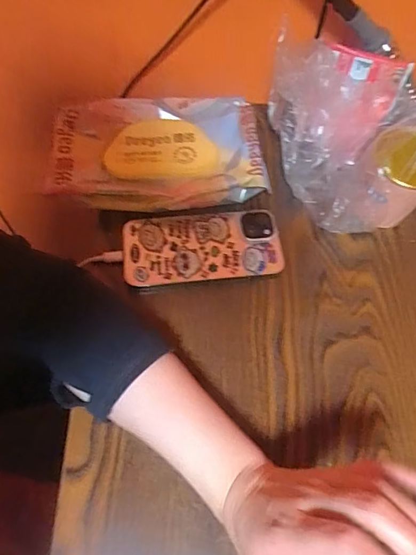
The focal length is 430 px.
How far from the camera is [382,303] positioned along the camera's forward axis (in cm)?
39.9

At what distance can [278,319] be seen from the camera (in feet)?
1.277

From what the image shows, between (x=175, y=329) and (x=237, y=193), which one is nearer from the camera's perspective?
(x=175, y=329)

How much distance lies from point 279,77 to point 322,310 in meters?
0.219

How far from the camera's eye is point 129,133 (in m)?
0.438

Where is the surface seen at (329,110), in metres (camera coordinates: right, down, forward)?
(0.116, -0.160, 0.408)

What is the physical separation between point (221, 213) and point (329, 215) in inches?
4.19

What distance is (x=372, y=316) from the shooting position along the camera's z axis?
39.2cm

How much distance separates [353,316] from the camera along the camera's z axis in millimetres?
393

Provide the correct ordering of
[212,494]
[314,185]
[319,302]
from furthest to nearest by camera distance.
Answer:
1. [314,185]
2. [319,302]
3. [212,494]

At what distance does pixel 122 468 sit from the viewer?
32.6 centimetres

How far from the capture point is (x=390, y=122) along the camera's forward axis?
0.417m

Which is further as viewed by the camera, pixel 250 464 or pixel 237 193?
pixel 237 193

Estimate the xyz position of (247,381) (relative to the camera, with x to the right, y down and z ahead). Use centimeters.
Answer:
(3.3, 8.8, 36.1)

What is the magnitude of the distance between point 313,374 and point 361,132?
242 millimetres

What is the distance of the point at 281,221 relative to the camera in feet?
1.464

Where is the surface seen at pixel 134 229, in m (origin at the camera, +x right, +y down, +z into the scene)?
(-0.071, -0.047, 0.414)

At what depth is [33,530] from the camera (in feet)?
1.495

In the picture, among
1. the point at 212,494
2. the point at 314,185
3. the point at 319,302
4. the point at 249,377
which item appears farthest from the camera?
the point at 314,185

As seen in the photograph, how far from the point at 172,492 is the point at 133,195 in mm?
258

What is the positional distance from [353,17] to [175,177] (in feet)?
0.751

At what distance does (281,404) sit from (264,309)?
3.40 inches

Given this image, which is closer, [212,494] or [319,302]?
[212,494]
